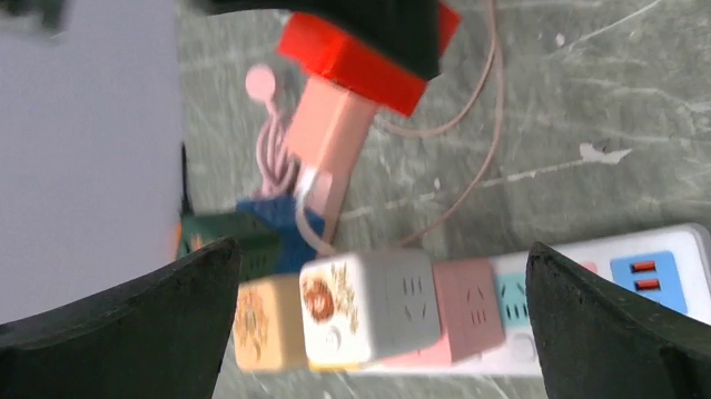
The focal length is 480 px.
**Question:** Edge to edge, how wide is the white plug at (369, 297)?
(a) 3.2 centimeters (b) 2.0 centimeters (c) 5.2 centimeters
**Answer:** c

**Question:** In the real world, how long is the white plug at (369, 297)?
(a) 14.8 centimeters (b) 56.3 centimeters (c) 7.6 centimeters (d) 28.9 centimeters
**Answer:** c

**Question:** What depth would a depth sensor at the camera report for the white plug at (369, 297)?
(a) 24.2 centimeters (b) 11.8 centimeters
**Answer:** a

